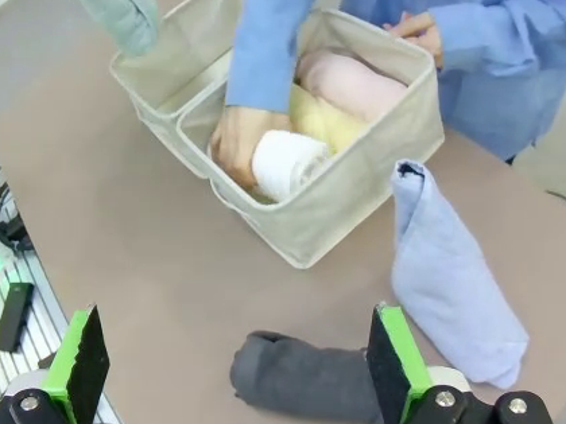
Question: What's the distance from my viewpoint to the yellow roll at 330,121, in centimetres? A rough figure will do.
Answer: 63 centimetres

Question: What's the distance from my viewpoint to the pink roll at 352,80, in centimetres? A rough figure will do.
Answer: 64 centimetres

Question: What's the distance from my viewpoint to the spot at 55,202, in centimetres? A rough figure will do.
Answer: 80 centimetres

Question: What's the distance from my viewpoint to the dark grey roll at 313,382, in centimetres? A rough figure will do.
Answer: 47 centimetres

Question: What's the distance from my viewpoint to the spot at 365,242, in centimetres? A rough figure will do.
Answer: 62 centimetres

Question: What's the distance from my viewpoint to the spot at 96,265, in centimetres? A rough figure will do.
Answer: 71 centimetres

